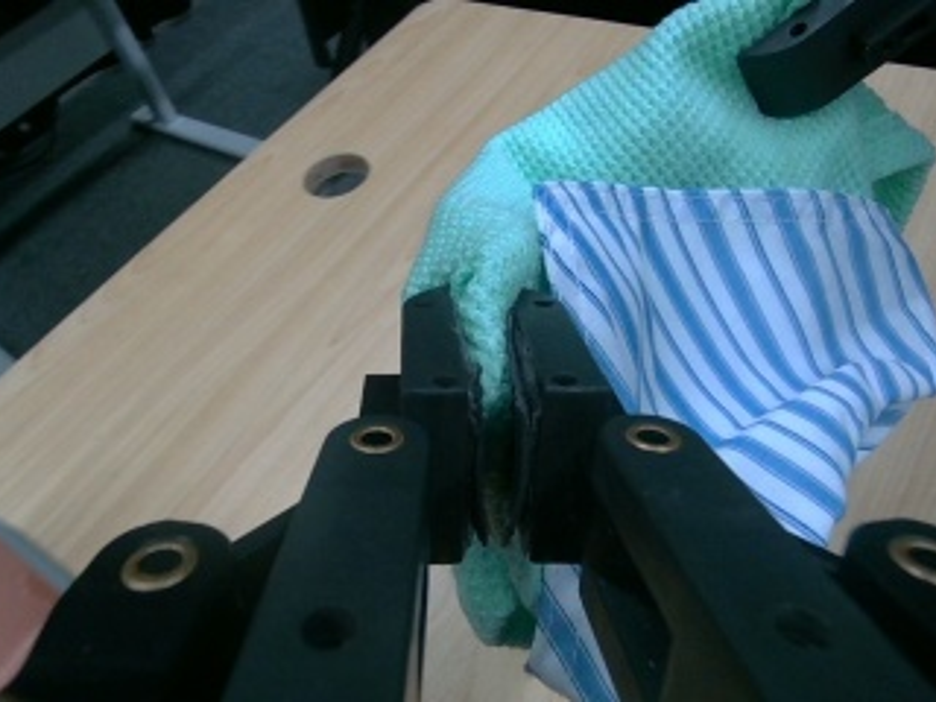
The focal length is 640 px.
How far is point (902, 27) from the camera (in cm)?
12.9
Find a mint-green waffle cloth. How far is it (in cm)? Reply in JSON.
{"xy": [659, 124], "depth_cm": 14.0}
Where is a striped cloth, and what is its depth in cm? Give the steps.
Location: (744, 293)
Endpoints: (584, 181), (899, 416)
Size in the image = √((899 − 584)² + (416 − 181)²) = 393 px
True size ≈ 8.5 cm
Distance = focal length × true size / size in the image = 640 × 8.5 / 393 = 13.8 cm
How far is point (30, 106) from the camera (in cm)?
154.1
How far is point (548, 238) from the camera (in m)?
0.119
